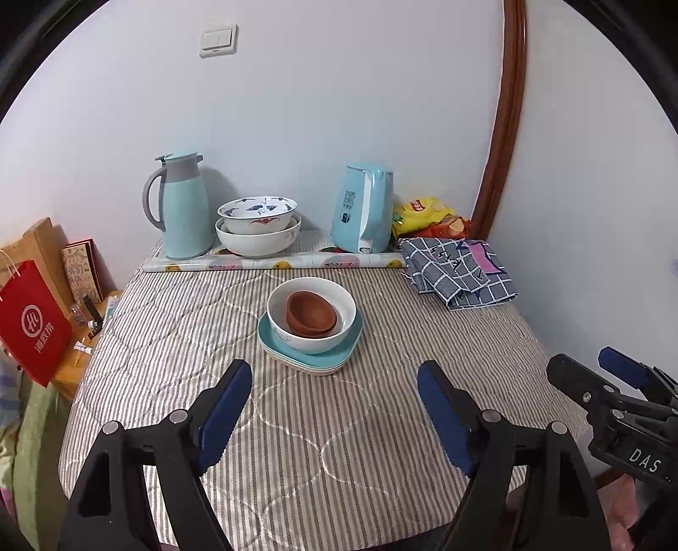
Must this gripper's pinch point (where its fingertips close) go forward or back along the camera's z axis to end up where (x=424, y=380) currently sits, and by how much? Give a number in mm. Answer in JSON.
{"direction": "back", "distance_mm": 23}

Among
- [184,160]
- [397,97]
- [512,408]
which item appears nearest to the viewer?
[512,408]

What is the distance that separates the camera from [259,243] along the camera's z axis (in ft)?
1.633

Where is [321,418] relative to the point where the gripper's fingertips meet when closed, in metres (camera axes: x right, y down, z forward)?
(-0.016, 0.123, 0.176)

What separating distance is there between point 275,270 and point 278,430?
1.113 ft

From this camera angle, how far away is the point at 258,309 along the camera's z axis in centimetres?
44.6

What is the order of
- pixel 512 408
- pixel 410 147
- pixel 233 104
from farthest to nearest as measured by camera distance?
pixel 410 147, pixel 233 104, pixel 512 408

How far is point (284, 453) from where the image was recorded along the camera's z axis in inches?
10.36

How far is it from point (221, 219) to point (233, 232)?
0.264 ft

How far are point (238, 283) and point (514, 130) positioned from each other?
868 mm

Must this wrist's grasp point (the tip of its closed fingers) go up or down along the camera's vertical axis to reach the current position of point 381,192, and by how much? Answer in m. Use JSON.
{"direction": "up", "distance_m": 0.235}

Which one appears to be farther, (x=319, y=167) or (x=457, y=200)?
(x=457, y=200)

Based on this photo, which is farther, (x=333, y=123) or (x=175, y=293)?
(x=333, y=123)

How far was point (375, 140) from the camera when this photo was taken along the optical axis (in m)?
0.587

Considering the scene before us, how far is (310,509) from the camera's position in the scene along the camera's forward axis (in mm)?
213

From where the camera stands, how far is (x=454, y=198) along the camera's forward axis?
2.377 ft

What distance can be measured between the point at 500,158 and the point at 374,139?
408 millimetres

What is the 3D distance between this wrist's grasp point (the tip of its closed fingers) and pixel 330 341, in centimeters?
19.6

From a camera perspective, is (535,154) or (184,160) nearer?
(184,160)

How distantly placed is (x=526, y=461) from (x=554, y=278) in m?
0.679

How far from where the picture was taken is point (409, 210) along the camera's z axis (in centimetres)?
65.1

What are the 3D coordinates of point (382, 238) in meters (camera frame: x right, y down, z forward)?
(0.112, -0.132, 0.594)

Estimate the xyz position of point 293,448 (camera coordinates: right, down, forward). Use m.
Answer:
(-0.049, 0.183, 0.270)

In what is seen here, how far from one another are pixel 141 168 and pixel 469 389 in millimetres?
887

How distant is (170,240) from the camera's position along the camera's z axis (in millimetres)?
500

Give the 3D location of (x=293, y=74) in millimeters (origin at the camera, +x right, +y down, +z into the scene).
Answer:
(-97, -522, 447)

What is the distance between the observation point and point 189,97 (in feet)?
1.386
